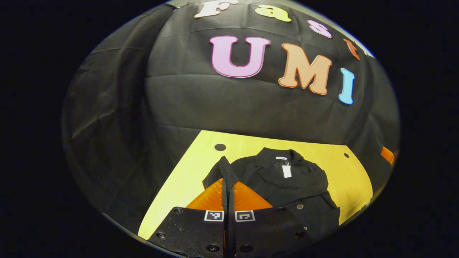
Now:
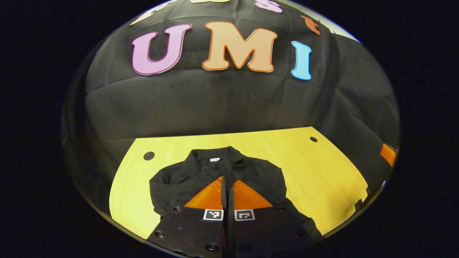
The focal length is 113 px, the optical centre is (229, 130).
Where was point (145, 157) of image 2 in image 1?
[216, 148]
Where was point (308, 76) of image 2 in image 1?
[350, 101]
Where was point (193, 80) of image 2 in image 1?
[269, 91]
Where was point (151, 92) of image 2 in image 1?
[230, 93]
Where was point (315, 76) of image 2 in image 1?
[355, 101]
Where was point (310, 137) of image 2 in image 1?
[344, 153]
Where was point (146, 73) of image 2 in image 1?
[227, 75]
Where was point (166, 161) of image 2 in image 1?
[239, 154]
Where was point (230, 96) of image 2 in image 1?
[294, 110]
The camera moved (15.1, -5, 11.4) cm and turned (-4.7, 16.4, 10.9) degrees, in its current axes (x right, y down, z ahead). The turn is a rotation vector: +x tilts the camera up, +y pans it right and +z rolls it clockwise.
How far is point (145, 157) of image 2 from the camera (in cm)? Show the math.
In image 1: (216, 148)
Lens distortion: too large to triangulate
Depth ≈ 34.5 cm
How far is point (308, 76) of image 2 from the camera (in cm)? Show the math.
In image 1: (350, 101)
Lens distortion: too large to triangulate
Depth ≈ 43.2 cm
